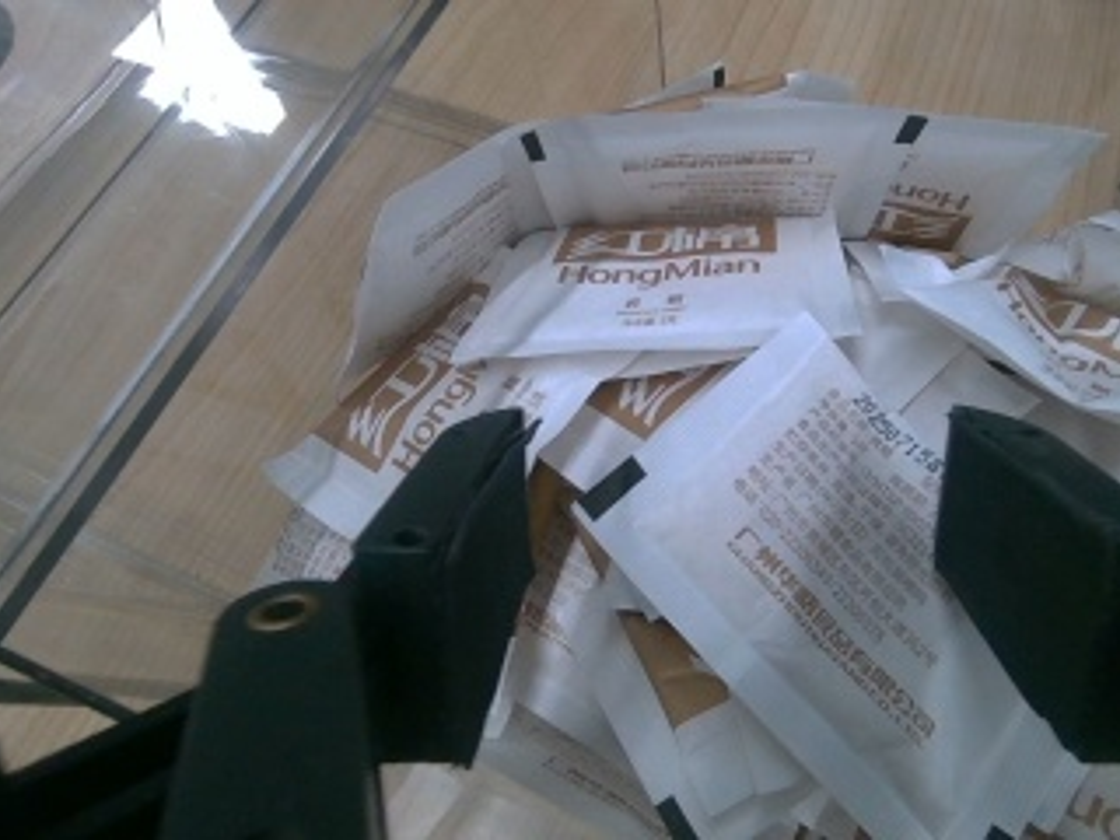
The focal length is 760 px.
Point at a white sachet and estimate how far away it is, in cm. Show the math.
Position in the image: (764, 530)
Edge pixels: (691, 411), (1045, 799)
Span in pixels = sqrt((1045 - 691)^2 + (799 - 411)^2) = 525 px
Physical span ≈ 6.7 cm
Distance from the camera = focal length * physical span / span in pixels = 760 * 6.7 / 525 = 9.7 cm
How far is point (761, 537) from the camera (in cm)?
10.5
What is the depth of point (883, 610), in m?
0.10
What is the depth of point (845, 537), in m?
0.11
